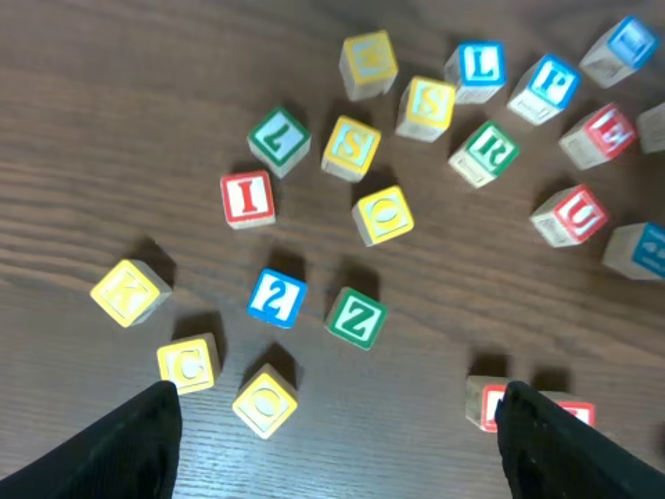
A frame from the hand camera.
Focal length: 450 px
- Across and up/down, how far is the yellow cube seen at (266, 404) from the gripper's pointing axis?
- 4.2 cm left / 13.2 cm down
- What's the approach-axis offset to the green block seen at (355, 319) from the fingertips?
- 16.3 cm
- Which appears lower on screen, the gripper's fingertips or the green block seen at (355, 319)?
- the gripper's fingertips
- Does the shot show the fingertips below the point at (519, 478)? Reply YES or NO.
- NO
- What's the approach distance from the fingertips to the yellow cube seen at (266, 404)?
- 13.4 cm
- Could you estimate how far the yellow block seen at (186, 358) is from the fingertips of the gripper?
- 19.8 cm
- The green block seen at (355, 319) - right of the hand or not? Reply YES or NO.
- YES
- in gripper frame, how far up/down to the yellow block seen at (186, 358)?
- 10.5 cm down
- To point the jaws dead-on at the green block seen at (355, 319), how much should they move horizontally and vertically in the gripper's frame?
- 1.3 cm right / 9.1 cm down
